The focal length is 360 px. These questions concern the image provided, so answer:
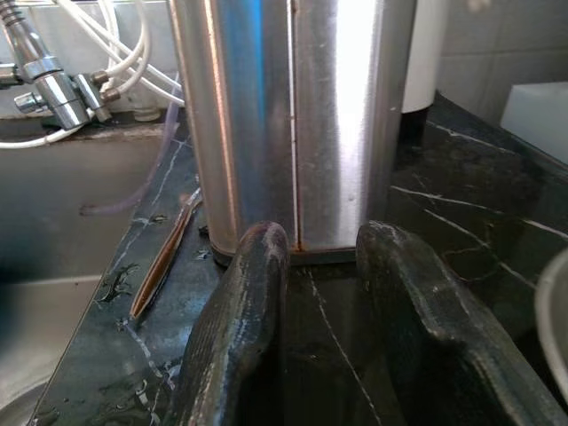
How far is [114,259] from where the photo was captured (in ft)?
0.749

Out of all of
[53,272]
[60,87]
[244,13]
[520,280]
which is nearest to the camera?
[244,13]

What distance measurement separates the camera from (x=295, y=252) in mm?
206

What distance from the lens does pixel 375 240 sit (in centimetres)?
8.9

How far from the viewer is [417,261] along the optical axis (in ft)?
0.241

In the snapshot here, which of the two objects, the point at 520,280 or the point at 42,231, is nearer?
the point at 520,280

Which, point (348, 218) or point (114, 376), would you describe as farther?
point (348, 218)

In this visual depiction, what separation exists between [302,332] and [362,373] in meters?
0.034

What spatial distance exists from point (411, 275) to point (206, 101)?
0.133m

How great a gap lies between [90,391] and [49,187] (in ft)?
1.280

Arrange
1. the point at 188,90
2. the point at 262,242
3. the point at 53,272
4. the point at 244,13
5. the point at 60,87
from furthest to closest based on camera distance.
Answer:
1. the point at 53,272
2. the point at 60,87
3. the point at 188,90
4. the point at 244,13
5. the point at 262,242

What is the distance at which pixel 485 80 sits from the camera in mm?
505

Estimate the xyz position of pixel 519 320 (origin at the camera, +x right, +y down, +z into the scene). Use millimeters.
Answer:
(117, 56, 174)

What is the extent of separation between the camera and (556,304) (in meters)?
0.138

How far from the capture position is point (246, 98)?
0.159 meters

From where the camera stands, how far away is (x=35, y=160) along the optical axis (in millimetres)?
433

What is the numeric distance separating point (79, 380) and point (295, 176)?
5.31 inches

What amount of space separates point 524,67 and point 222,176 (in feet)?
1.700

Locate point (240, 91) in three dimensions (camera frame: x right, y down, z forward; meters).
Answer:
(-0.019, -0.052, 0.158)

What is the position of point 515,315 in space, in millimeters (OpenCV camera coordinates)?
(117, 54, 177)

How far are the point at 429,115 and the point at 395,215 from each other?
21.9cm

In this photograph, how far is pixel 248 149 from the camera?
17.4 cm

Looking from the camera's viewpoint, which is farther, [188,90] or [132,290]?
[132,290]
